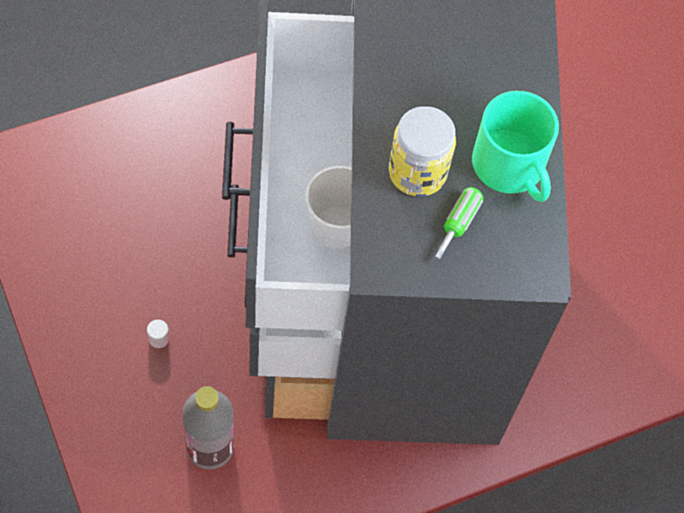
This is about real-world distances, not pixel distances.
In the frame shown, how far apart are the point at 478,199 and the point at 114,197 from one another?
30.06 inches

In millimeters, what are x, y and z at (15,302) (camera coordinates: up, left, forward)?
(-68, 481, 2228)

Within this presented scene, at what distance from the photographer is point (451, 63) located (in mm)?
1842

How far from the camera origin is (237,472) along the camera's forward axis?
2.14 metres

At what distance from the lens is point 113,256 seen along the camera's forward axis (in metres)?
2.27

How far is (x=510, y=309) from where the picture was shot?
173.5cm

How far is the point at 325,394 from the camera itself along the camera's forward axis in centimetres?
207.0

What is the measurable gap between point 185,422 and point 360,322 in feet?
1.18

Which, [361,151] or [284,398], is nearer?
[361,151]

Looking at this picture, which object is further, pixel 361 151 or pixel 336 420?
pixel 336 420

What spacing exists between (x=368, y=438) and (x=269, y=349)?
0.31 meters

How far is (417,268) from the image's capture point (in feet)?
5.65

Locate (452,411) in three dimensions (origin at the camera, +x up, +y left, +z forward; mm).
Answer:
(-211, -150, 2052)

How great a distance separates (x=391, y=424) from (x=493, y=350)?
30.7cm

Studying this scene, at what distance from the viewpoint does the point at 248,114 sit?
2.39 metres

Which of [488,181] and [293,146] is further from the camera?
[293,146]

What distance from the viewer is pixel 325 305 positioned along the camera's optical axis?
1794 millimetres
